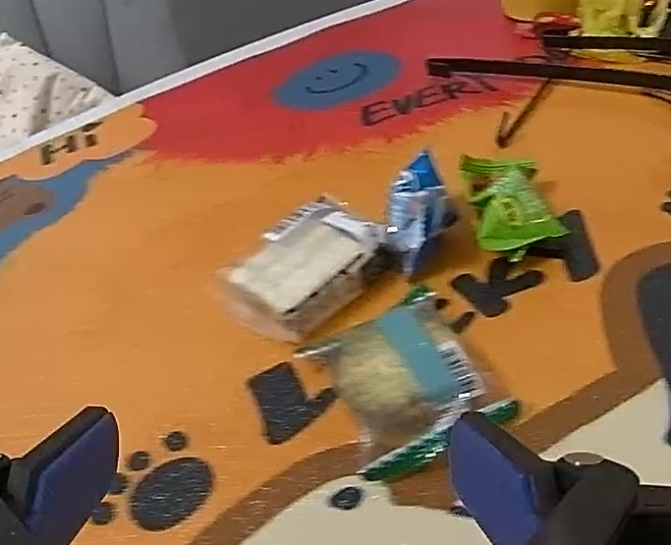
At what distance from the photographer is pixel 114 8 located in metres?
1.035

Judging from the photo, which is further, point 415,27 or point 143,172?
point 415,27

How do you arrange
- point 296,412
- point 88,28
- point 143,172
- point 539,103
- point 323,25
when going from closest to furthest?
point 296,412 < point 539,103 < point 143,172 < point 323,25 < point 88,28

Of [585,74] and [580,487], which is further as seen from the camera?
[585,74]

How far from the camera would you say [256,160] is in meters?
0.466

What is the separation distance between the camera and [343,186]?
16.45 inches

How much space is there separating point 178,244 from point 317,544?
0.719ft

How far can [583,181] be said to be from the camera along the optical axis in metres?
0.369

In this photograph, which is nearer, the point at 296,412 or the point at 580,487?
the point at 580,487

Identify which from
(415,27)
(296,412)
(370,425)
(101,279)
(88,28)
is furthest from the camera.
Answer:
(88,28)

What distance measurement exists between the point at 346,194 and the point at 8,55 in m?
0.851

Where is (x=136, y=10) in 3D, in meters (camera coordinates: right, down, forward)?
(-0.291, -0.388, 1.014)

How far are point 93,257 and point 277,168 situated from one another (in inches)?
4.93

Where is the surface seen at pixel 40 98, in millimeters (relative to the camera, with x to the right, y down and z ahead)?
(-446, -264, 1036)

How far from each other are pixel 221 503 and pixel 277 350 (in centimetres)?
8.2

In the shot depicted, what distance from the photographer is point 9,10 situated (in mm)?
1044

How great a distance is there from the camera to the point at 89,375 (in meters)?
0.342

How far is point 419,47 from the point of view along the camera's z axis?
54.7 cm

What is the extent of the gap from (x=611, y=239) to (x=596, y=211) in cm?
2.4

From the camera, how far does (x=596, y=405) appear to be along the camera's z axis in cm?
26.3

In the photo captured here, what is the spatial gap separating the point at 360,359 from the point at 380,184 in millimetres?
155

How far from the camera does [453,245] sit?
1.159 feet

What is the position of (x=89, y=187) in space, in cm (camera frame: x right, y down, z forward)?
(-17.3, -6.0, 49.9)
